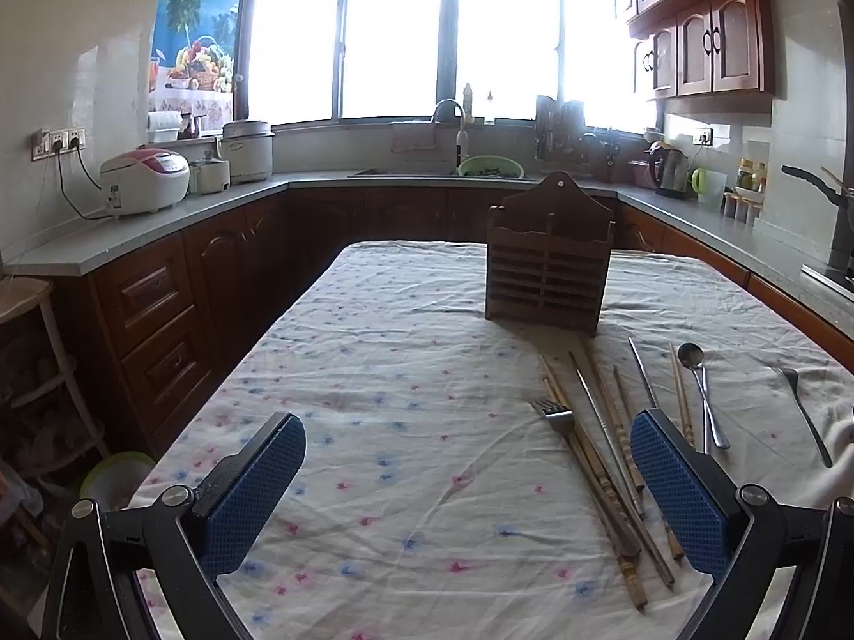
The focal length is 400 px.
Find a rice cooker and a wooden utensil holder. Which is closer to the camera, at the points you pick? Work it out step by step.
Rice cooker: at (248, 137), depth ≈ 150.4 cm
Wooden utensil holder: at (549, 236), depth ≈ 43.7 cm
Depths: 43.7 < 150.4
Closer: wooden utensil holder
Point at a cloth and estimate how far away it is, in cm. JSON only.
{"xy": [432, 561], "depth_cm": 19.1}
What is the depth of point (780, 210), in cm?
89.1
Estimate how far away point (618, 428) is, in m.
0.301
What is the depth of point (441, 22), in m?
1.908
